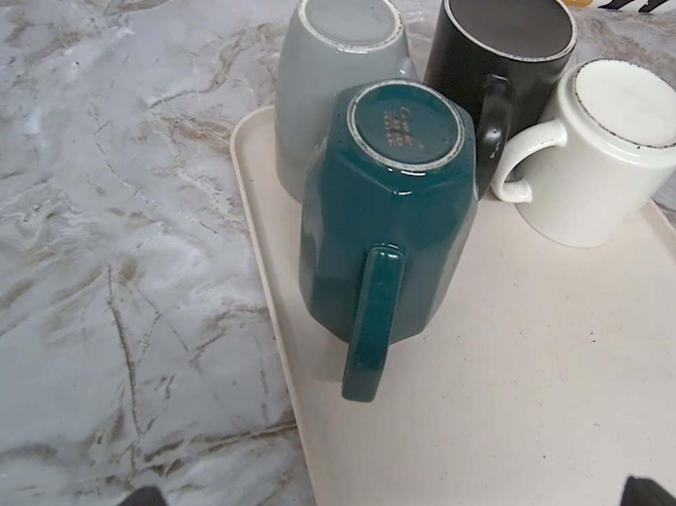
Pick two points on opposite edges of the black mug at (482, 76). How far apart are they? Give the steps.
Physical size ≈ 7.2 cm
Endpoints: (431, 49), (543, 108)
Size in the image = √((543 - 431)² + (108 - 49)²) = 127 px
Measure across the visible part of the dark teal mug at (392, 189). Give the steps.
Physical size ≈ 12.4 cm
Endpoints: (336, 335), (431, 89)
Size in the image = √((431 - 336)² + (335 - 89)²) = 264 px
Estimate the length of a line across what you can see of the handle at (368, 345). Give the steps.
Physical size ≈ 6.8 cm
Endpoints: (358, 401), (387, 246)
Size in the image = √((387 - 358)² + (401 - 246)²) = 158 px
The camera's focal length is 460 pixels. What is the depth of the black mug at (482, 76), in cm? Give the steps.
Distance = focal length × physical size / size in the image = 460 × 7.2 / 127 = 26.1 cm
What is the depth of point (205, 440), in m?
0.21
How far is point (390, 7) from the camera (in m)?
0.23
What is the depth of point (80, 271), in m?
0.24
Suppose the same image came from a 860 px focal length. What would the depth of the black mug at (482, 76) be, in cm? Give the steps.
Distance = focal length × physical size / size in the image = 860 × 7.2 / 127 = 48.8 cm
